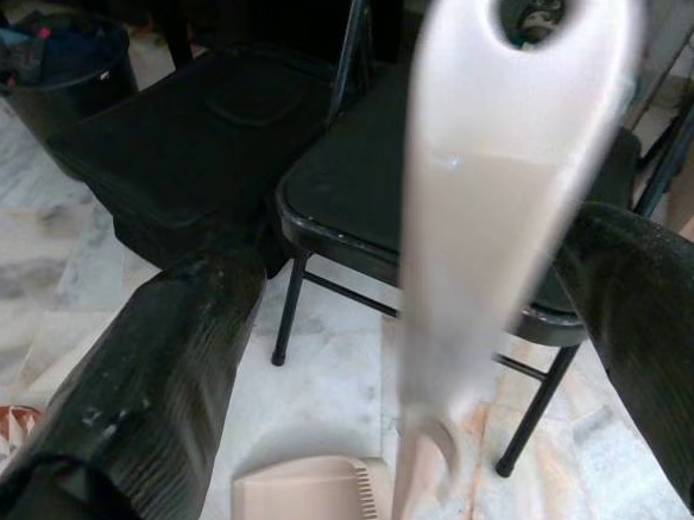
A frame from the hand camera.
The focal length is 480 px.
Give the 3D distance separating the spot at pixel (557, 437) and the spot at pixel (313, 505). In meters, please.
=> 0.405 meters.
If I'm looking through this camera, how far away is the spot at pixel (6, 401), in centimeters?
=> 81.5 centimeters.
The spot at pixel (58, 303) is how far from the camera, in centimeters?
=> 91.9 centimeters.
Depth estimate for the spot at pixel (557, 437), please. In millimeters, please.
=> 773 millimeters.
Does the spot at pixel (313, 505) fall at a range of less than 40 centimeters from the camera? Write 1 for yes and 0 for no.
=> 0
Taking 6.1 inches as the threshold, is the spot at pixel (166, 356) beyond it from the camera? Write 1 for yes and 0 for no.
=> 0
